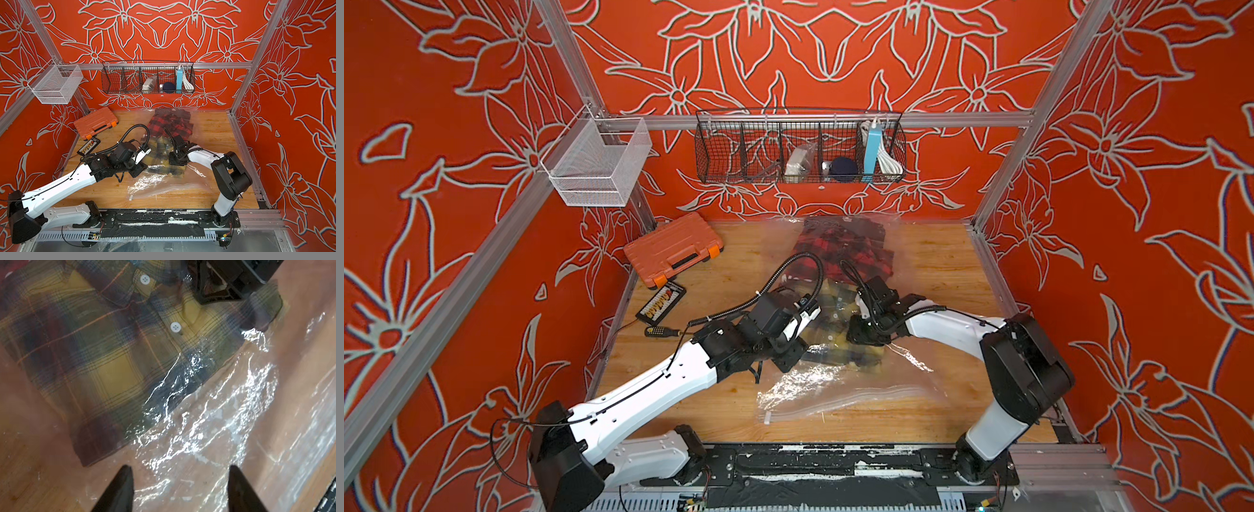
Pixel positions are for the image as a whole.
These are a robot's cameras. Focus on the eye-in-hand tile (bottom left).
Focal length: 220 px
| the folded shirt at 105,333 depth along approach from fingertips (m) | 0.166 |
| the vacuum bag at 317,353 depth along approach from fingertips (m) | 0.188 |
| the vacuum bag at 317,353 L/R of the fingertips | right |
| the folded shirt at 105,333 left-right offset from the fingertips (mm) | left 81 |
